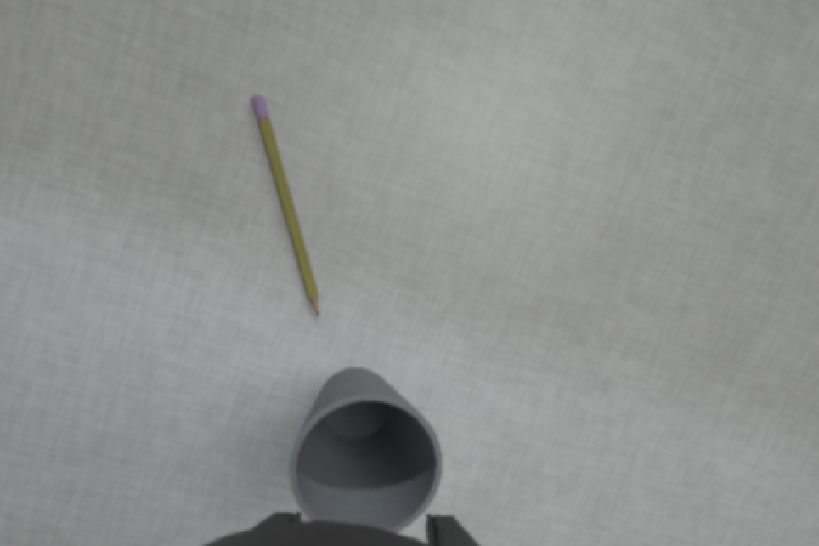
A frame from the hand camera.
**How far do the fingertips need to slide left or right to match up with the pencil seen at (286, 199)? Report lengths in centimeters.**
Looks like 5.6 centimeters to the left.

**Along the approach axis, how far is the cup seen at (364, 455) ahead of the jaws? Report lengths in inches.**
5.9 inches along the approach axis.

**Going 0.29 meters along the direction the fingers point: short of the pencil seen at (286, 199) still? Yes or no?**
no

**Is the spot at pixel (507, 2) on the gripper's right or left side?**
I'm going with right.

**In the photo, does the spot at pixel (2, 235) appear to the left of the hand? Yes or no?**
yes

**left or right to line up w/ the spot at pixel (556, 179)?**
Easy: right.

